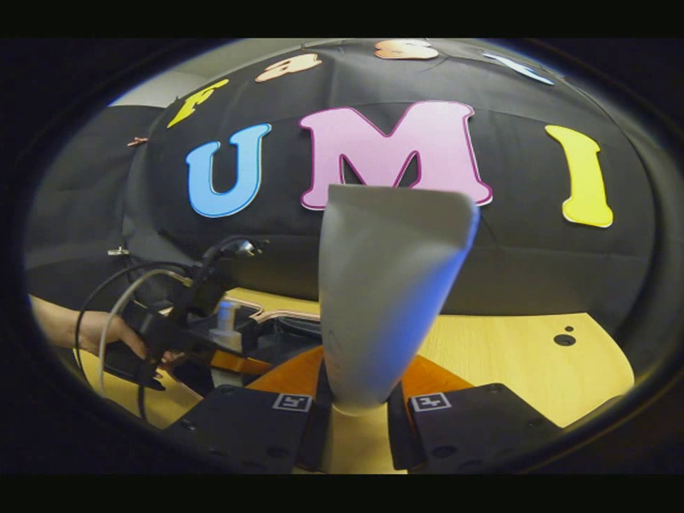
The point at column 239, row 152 sits 17.5 inches from the camera.
Looking through the camera, the point at column 465, row 141 is about 11.9 inches away.
Looking at the point at column 484, row 266 and the point at column 469, row 400, the one further back is the point at column 484, row 266.
Of the two, the point at column 253, row 391 and the point at column 529, row 335, the farther is the point at column 529, row 335.
The vector from the point at column 484, row 266 to the point at column 253, row 391 has a length of 18.2 inches.
The point at column 404, row 149 appears at a camera distance of 14.0 inches.
The straight-line distance between the point at column 465, row 141 and the point at column 404, row 149 is 5.2 inches.
